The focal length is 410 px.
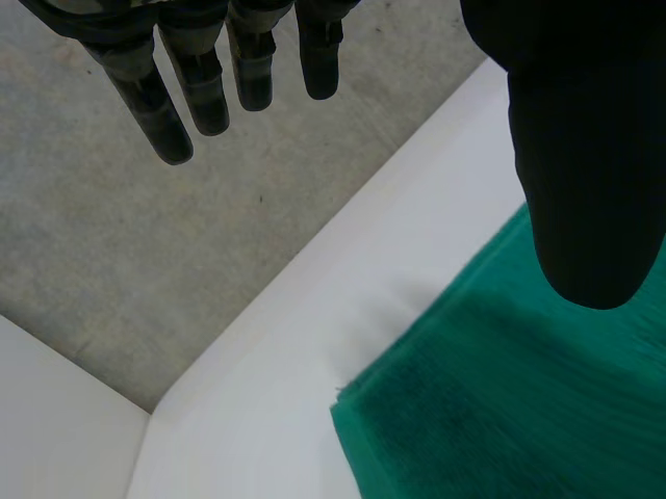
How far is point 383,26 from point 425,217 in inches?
14.43

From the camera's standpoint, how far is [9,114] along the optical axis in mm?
516

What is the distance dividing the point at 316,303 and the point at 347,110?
0.322 metres

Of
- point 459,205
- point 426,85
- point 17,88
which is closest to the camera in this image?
point 459,205

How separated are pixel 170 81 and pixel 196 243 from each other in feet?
0.744

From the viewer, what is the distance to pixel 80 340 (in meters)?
0.588

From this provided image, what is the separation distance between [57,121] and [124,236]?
0.557 ft

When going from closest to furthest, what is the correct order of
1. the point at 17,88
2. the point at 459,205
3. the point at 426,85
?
the point at 459,205 < the point at 17,88 < the point at 426,85

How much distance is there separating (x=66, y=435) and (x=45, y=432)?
0.079ft

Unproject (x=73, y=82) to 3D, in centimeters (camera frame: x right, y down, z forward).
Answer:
(-33.9, -22.2, 52.7)

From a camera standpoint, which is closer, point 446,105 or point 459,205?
point 459,205

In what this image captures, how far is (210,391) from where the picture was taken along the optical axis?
494 millimetres

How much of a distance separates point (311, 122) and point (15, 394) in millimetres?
510

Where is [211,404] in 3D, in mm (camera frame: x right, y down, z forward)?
(-139, 173, 462)

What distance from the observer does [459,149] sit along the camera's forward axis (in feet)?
1.557

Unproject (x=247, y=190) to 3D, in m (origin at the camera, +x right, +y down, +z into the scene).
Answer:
(-0.129, -0.093, 0.608)

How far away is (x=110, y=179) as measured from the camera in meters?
0.559

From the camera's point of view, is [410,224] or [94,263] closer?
[410,224]

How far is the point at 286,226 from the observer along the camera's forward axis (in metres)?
0.633

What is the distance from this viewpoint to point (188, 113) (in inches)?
22.26

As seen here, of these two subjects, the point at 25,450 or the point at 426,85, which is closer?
the point at 25,450

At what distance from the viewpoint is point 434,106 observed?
0.658 metres

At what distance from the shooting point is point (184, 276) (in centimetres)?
60.8
